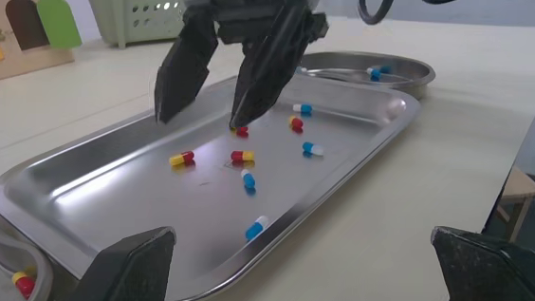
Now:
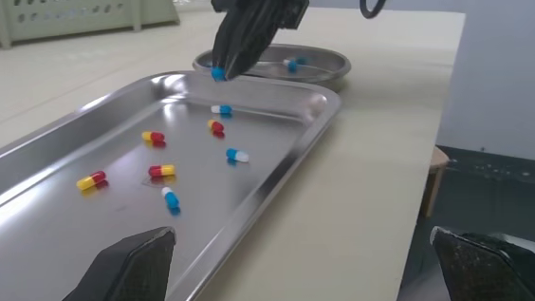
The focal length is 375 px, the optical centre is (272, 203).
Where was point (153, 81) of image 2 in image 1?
hidden
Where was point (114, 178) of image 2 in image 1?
[200, 159]
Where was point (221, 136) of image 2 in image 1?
[299, 131]
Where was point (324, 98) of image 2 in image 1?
[403, 103]
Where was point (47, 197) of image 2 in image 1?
[144, 168]
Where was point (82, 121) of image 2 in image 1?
hidden
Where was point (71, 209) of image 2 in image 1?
[162, 180]
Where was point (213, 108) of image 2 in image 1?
[295, 107]
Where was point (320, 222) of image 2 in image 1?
[385, 214]
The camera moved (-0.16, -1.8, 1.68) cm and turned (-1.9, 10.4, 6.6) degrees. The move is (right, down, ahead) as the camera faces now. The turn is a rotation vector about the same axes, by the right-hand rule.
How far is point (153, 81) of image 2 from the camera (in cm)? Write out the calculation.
In image 1: hidden, so can't triangulate
Estimated depth ≈ 37.3 cm
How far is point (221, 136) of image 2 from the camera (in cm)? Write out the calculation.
In image 1: (299, 131)
Lens distortion: small
Without the rotation = (299, 131) rotated by (1.9, -10.4, -6.6) degrees = (221, 119)
Disparity in y = 119 − 136 = -17 px
Pixels from centre = 119 − 203 = -84 px
Depth = (focal length × move down − pixels from centre × move ahead) / disparity = (375 × (-1.8) − (-84) × 1.68) / (-17) = (-675 − (-141.12)) / (-17) = -533.88 / (-17) = 31.4 cm
